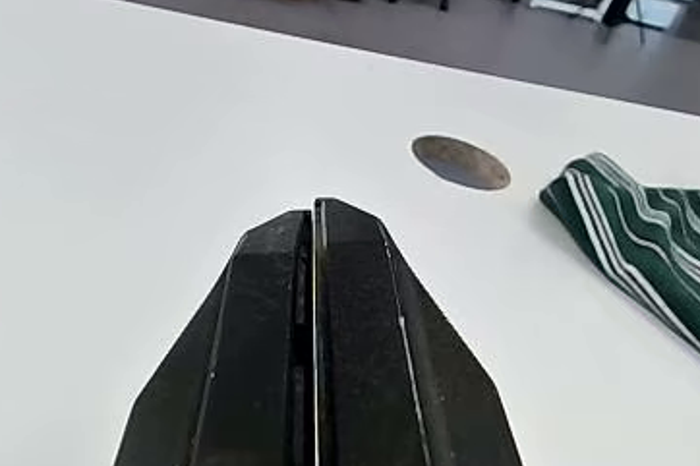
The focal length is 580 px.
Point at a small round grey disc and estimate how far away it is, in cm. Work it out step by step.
Location: (461, 163)
Opposite edges: (412, 146), (511, 179)
Span in the image = √((511 − 412)² + (179 − 146)²) = 104 px
Actual span ≈ 6.1 cm
Depth = focal length × actual span ÷ span in the image = 580 × 6.1 ÷ 104 = 34.0 cm
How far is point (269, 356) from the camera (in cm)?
6.3
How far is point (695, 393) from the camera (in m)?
0.231
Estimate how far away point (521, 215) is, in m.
0.314
